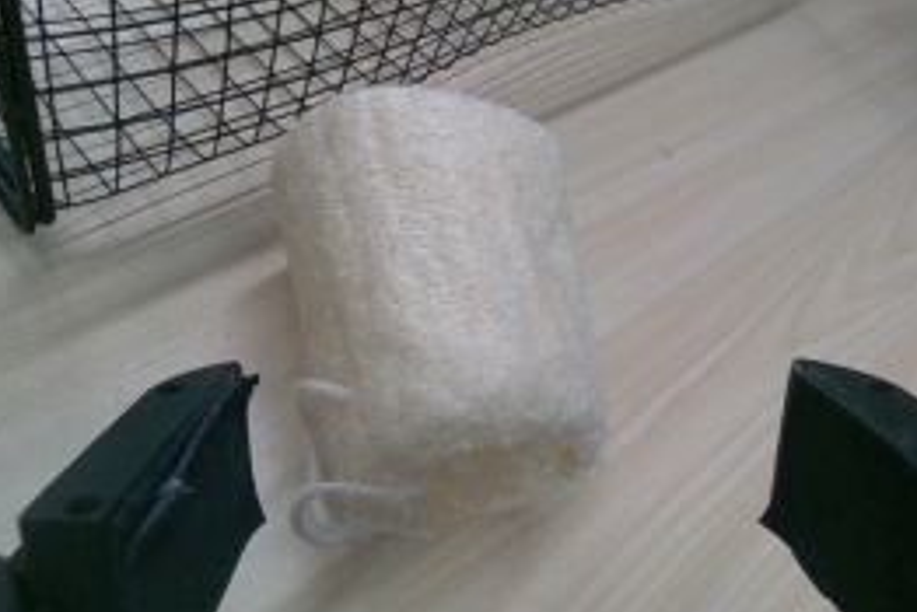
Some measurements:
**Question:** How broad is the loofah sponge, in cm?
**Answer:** 6 centimetres

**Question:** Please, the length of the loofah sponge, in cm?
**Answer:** 8 centimetres

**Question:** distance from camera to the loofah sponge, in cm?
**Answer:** 13 centimetres

